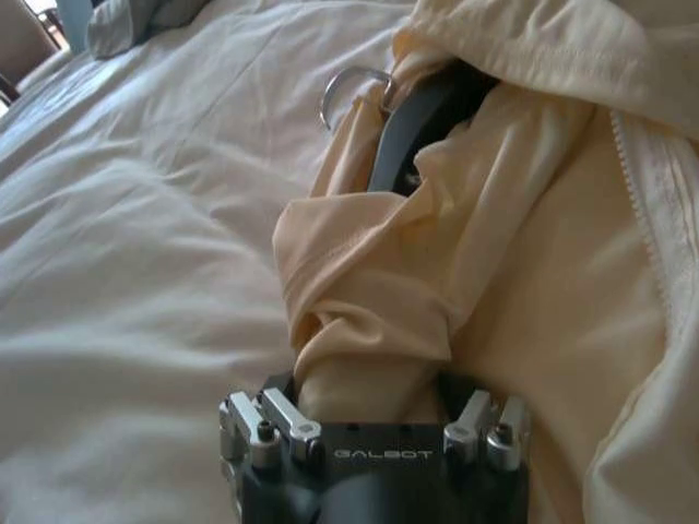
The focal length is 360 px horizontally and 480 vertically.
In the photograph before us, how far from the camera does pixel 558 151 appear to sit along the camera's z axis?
19.5cm

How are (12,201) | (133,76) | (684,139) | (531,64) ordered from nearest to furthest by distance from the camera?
1. (684,139)
2. (531,64)
3. (12,201)
4. (133,76)

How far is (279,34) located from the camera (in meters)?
0.47

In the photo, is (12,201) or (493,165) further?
(12,201)

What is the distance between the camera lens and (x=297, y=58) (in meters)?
0.42

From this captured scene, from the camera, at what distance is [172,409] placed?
0.732 ft

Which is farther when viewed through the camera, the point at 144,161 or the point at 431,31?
the point at 144,161

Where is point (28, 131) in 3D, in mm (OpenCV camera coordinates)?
(-652, -204, 711)

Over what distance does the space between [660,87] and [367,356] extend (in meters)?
0.17

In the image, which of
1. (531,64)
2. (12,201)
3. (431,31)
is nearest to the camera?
(531,64)

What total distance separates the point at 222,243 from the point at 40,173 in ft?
1.42

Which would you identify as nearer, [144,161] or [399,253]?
[399,253]

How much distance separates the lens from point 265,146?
363 millimetres

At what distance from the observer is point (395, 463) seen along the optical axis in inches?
4.74

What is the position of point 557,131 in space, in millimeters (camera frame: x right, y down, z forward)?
(115, -57, 198)

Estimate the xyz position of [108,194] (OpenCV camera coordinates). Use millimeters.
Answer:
(-279, -61, 402)

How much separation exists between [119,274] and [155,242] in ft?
0.12

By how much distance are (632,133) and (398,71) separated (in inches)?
6.91

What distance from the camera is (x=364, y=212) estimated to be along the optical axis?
0.21m

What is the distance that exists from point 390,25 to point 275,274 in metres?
0.26

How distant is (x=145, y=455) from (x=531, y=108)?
28.0 centimetres

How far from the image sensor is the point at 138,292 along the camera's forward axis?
0.974 feet

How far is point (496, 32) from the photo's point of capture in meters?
0.24
